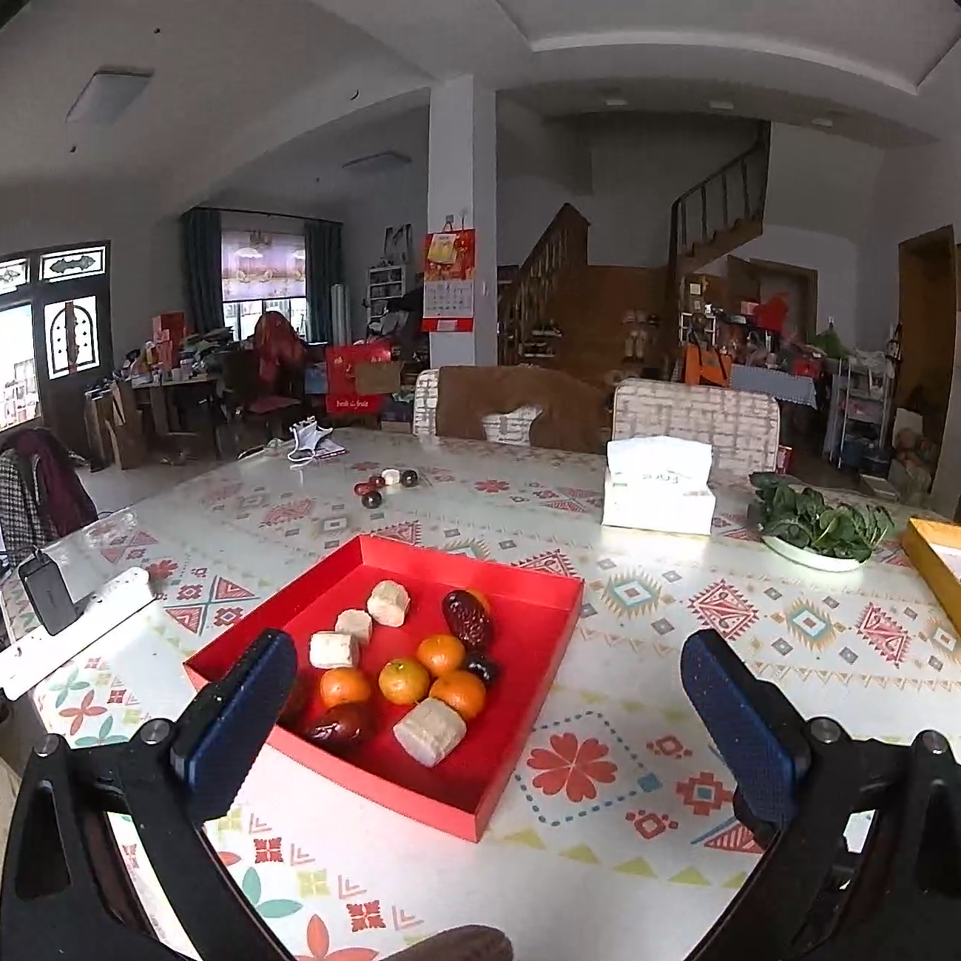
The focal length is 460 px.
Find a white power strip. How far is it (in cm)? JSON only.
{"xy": [124, 595], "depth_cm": 34.2}
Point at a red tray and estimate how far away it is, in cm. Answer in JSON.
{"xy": [453, 796], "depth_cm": 21.7}
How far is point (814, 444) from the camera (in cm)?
331.8
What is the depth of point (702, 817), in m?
0.19
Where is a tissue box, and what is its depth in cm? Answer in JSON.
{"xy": [667, 502], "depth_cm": 51.0}
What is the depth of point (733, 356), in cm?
257.2
